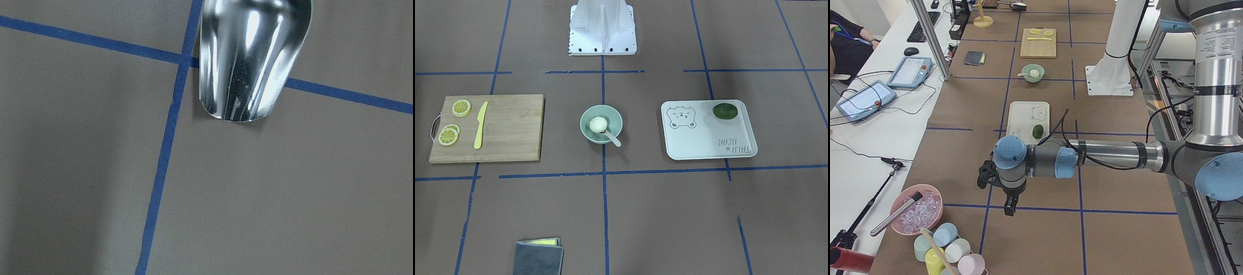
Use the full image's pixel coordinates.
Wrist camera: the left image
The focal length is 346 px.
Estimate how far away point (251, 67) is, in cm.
30.9
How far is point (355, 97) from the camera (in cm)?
34.7
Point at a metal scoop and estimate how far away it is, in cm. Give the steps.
Location: (254, 37)
Edges: (200, 26), (305, 38)
Span in pixels = √((305 − 200)² + (38 − 26)²) = 106 px
True span ≈ 9.4 cm
Distance from the camera = focal length × true span ÷ span in pixels = 346 × 9.4 ÷ 106 = 30.7 cm
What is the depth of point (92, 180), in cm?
33.2
